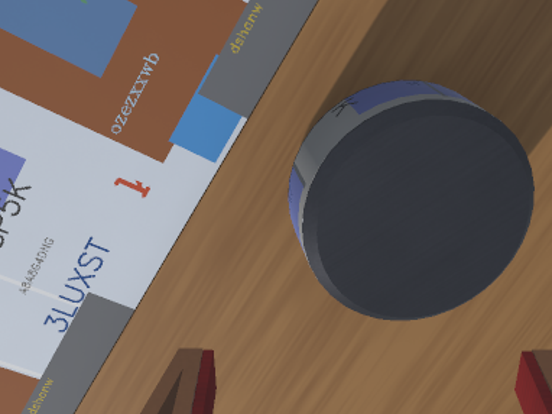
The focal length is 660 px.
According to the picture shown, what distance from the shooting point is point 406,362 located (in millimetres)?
297

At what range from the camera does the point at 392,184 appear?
0.714ft

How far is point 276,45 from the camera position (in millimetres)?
229

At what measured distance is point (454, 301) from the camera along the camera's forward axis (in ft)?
0.795

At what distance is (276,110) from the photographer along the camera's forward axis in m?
0.237

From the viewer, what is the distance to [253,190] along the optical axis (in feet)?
0.816

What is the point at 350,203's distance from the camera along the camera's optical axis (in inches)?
8.59

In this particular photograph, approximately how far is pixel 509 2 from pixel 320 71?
7.4cm

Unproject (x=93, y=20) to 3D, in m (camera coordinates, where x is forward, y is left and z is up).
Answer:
(0.215, 0.061, 0.062)

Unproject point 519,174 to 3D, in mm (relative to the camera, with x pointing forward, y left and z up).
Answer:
(224, -84, 11)

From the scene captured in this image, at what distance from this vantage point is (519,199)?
9.00 inches

